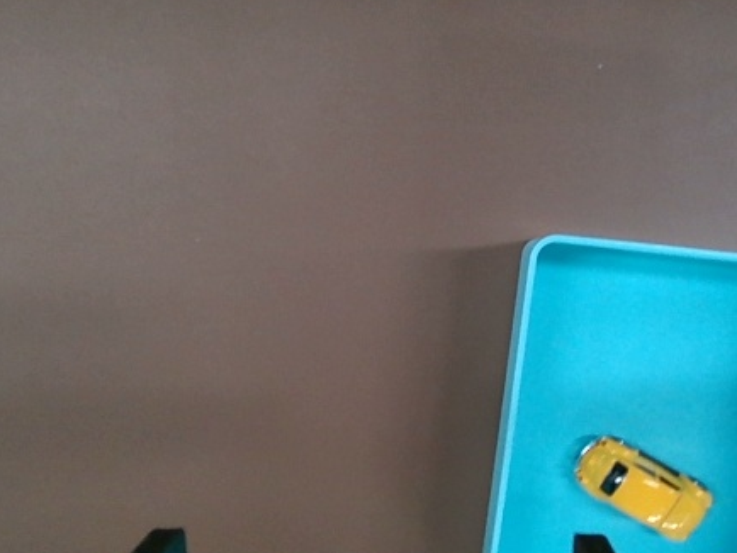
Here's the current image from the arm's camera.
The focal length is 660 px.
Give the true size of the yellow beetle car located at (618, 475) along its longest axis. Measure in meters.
Roughly 0.103 m.
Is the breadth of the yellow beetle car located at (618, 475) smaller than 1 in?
Nope.
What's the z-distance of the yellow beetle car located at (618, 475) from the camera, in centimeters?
About 48.6 cm from the camera.
